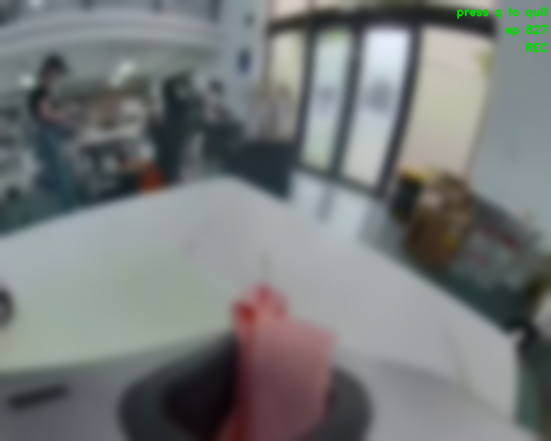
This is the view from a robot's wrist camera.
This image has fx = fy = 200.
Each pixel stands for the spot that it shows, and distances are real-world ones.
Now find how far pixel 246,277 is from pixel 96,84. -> Around 7.82 m.
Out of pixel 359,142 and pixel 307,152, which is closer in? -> Pixel 359,142.
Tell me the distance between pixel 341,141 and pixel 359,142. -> Around 0.27 m.
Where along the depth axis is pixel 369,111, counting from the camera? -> Around 2.53 m.
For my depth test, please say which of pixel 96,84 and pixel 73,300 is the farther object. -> Pixel 96,84.
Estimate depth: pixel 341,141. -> Around 2.95 m.
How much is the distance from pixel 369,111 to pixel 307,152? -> Around 1.22 m.
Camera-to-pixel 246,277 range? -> Around 0.24 m.
